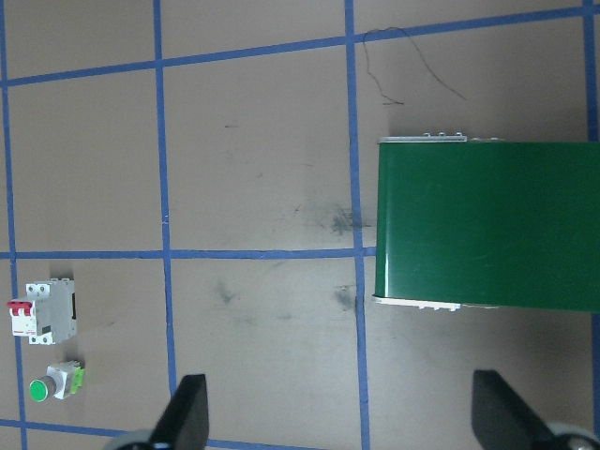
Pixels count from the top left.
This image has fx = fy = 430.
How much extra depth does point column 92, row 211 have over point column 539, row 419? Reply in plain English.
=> Approximately 45.7 cm.
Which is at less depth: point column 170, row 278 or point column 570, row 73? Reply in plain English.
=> Point column 570, row 73 is nearer the lens.
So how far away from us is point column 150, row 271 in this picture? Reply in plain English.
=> It's about 55.4 cm away.
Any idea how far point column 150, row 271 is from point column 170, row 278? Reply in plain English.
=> Approximately 2.9 cm.
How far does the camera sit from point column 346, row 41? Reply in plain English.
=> I'd say 49.1 cm.
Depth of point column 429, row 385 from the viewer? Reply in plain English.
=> 48.1 cm.
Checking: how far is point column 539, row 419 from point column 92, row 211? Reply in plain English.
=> Straight line: 57.4 cm.
